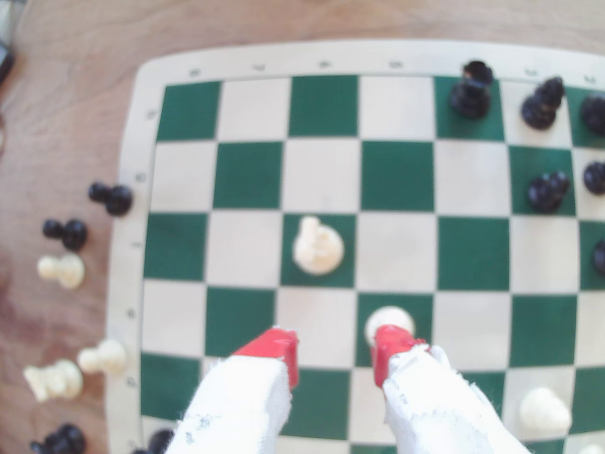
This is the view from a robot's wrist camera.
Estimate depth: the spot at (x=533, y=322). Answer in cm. 22.7 centimeters.
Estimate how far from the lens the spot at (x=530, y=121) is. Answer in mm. 241 millimeters.
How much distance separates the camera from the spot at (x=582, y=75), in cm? 24.3 centimeters.
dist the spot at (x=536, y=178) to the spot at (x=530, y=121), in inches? 1.2 inches.
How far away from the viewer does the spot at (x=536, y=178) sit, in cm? 23.8 centimeters.
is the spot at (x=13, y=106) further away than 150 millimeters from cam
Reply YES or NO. YES.
